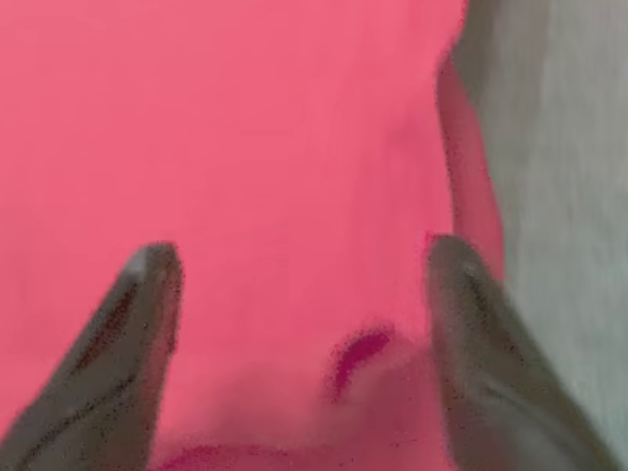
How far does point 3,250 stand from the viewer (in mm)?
197

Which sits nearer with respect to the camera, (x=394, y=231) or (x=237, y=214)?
(x=394, y=231)

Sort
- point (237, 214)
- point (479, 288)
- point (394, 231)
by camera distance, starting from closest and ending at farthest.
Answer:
point (479, 288) → point (394, 231) → point (237, 214)

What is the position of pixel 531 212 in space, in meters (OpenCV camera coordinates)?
(0.044, -0.005, 0.157)

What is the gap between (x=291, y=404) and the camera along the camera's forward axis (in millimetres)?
138

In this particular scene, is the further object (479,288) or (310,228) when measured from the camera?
(310,228)

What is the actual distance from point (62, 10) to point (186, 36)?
0.06 meters

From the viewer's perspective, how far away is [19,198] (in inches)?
8.05

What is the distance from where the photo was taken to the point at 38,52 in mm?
235

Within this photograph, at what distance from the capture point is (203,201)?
0.18 meters

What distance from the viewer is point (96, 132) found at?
20.7 centimetres

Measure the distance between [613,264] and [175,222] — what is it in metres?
0.10

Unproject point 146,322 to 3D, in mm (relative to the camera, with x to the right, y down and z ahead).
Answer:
(-21, 11, 98)

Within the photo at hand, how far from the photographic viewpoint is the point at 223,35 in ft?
0.69

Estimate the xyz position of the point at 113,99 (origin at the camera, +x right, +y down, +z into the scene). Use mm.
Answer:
(-55, -38, 211)

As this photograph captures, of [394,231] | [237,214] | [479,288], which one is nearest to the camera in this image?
[479,288]

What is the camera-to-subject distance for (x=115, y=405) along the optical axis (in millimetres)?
86

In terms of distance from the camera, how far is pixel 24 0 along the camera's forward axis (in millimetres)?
252

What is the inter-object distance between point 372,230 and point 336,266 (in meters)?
0.01

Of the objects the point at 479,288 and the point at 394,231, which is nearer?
the point at 479,288

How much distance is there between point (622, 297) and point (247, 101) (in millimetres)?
100

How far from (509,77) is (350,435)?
0.09 m

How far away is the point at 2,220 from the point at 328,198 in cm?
9.2
